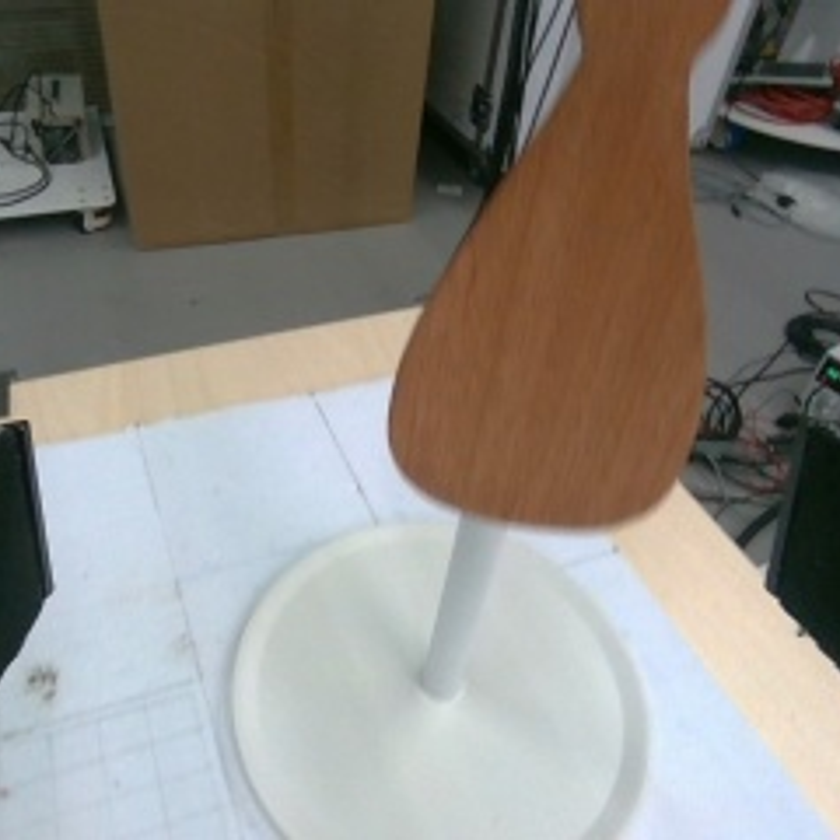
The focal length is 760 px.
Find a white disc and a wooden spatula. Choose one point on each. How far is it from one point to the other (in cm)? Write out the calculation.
White disc: pixel (372, 761), depth ≈ 35.5 cm
Wooden spatula: pixel (554, 369), depth ≈ 18.1 cm
Offset in the image plane ≈ 17.5 cm
Depth offset = 35.5 - 18.1 = 17.4 cm
Total distance = sqrt(offset in the image plane^2 + depth offset^2) = sqrt(17.5^2 + 17.4^2) = 24.7 cm
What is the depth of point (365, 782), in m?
0.348
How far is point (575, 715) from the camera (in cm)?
37.4
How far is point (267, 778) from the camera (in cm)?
34.8
